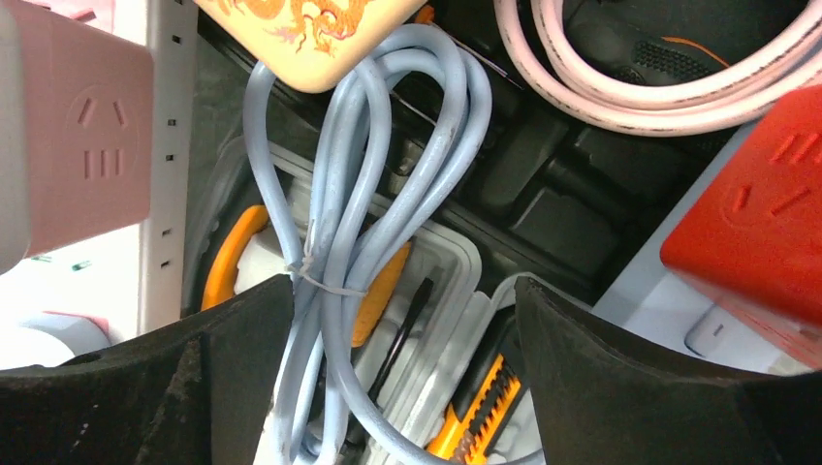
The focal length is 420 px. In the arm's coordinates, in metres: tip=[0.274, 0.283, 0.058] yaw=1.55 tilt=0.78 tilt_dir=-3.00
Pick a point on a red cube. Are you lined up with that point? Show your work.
Red cube: at (766, 232)
Where the gripper would land if lowered vertically: (417, 266)
Gap right in the image ~ 0.090 m
Gap up in the image ~ 0.024 m
Image right, in the arm's axes = (cos(yaw), sin(yaw)) = (cos(1.55), sin(1.55)) = (0.021, 1.000)
Image up, in the arm's axes = (-sin(yaw), cos(yaw)) = (-1.000, 0.021)
Move = gap right * image right + gap up * image up = 0.090 * (0.021, 1.000) + 0.024 * (-1.000, 0.021) = (-0.022, 0.091) m
Target = tip + move = (0.274, 0.283) + (-0.022, 0.091) = (0.252, 0.374) m
Distance to move = sqrt((-0.022)**2 + 0.091**2) = 0.094 m
Lined up (within 0.02 m)? 0.094 >= 0.02, so no
